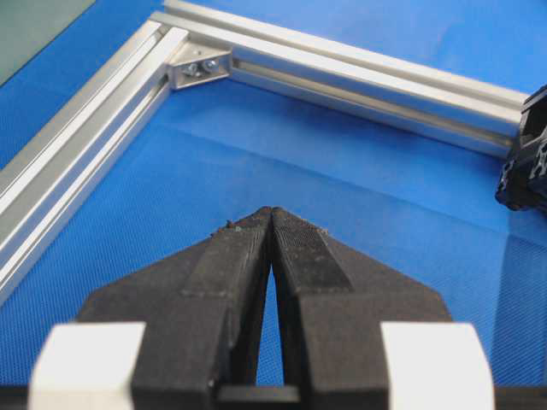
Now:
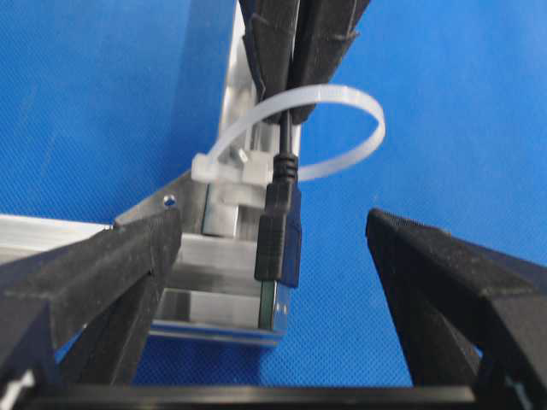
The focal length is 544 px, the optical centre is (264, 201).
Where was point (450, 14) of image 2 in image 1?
out of view
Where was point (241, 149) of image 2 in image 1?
out of view
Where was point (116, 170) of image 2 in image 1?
out of view
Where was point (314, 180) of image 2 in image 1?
out of view
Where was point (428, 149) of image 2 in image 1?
out of view
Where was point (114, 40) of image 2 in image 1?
out of view
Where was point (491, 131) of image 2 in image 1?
out of view
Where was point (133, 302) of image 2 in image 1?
on the gripper
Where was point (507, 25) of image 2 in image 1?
out of view
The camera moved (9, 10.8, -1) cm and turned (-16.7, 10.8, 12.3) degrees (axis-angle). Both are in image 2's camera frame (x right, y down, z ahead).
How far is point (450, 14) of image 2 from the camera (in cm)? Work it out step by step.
Match in image 1: out of view, so can't triangulate
Estimated depth ≈ 25.9 cm
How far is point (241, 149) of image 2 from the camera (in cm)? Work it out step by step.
Match in image 1: out of view, so can't triangulate
Estimated depth ≈ 17.7 cm
